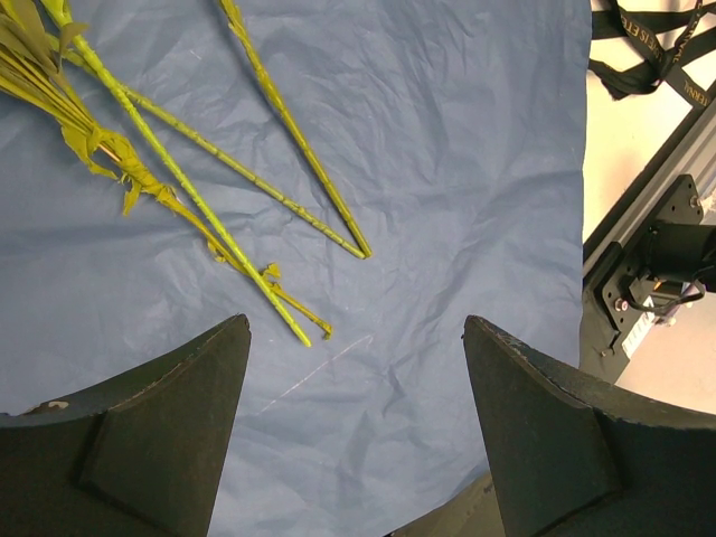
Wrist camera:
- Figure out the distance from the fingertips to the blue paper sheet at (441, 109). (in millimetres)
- Looks like 245 millimetres.
